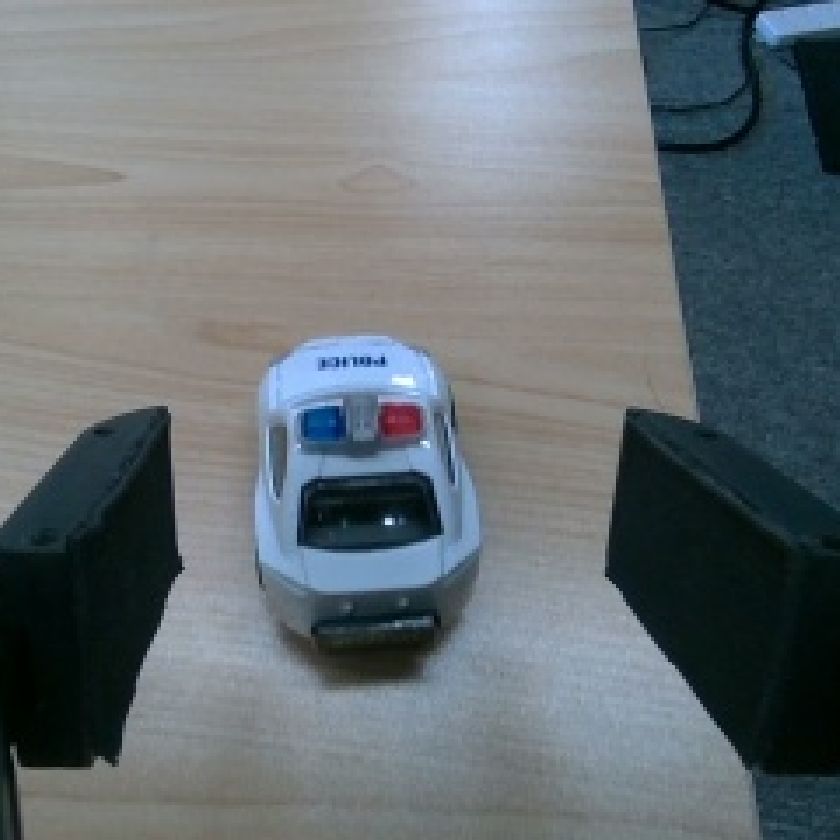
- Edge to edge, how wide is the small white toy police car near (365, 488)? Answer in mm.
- approximately 39mm
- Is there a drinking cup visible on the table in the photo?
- No, there is not.
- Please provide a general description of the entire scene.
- A white toy police car with a blue and red light bar rests on a light wood-grain table, between two open black gripper jaws. To the right of the table, a dark carpeted floor is visible, with black cables near the top corner.
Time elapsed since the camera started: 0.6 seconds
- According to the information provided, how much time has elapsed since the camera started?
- The time elapsed since the camera started is 0.6 seconds.
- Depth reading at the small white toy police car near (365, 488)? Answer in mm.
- approximately 128mm
